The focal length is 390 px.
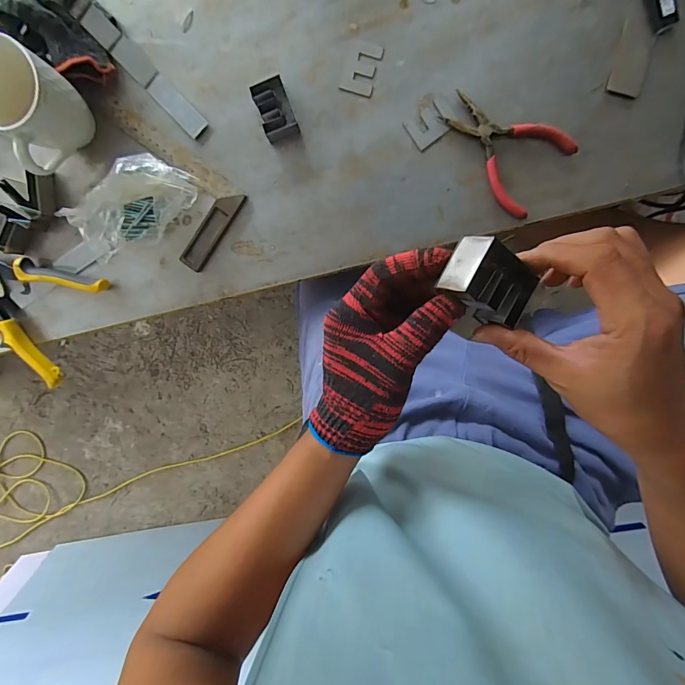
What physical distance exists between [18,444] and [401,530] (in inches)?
64.01

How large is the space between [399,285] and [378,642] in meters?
0.216

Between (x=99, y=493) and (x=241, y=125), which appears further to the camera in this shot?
(x=99, y=493)

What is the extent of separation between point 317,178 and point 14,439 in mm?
1533

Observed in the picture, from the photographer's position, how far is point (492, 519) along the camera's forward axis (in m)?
0.283

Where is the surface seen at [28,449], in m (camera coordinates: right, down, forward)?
(-1.111, 0.376, 1.387)

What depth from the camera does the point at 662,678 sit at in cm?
20.0

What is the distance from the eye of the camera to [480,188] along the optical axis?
1.505 ft

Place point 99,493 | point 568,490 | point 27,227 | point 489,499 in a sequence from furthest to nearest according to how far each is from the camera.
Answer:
point 99,493 → point 27,227 → point 568,490 → point 489,499

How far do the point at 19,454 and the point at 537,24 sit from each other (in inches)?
71.70

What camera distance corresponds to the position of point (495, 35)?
433 mm

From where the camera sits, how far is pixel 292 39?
0.444 m

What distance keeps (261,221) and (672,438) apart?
17.21 inches

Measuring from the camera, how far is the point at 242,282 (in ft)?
1.625

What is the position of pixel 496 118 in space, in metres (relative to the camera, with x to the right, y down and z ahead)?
(0.175, -0.253, 0.445)

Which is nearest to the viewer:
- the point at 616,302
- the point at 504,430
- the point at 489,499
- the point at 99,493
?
the point at 616,302

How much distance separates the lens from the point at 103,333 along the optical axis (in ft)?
4.192

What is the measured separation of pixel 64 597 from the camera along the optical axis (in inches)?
47.61

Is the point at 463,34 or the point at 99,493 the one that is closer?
the point at 463,34

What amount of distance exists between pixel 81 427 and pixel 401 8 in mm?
1483

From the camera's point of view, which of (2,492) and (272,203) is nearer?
(272,203)

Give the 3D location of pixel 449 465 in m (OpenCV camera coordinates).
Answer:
(0.093, 0.107, 0.343)

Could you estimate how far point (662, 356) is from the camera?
0.209m
